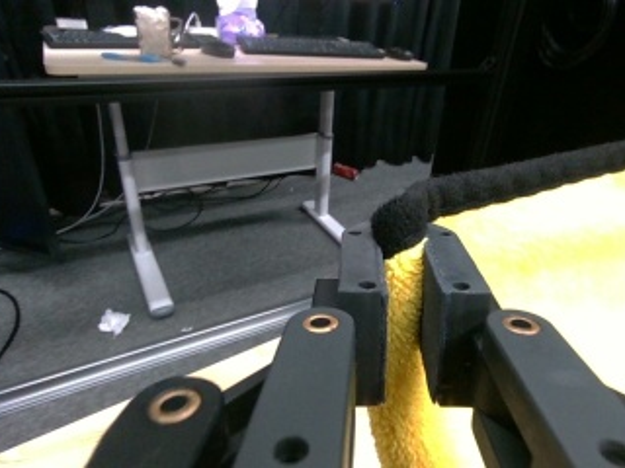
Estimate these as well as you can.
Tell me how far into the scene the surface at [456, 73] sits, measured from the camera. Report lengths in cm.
In camera coordinates, the surface at [456, 73] has a depth of 120.8 cm.
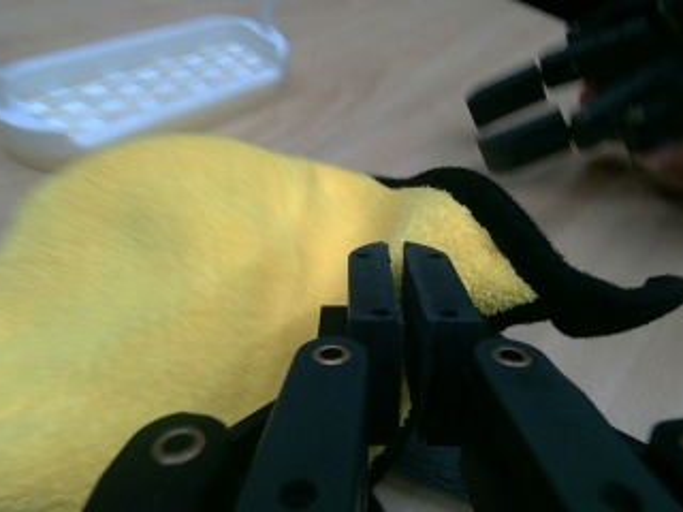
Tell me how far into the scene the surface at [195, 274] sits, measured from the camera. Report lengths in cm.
In camera coordinates, the surface at [195, 274] has a depth of 16.2 cm.
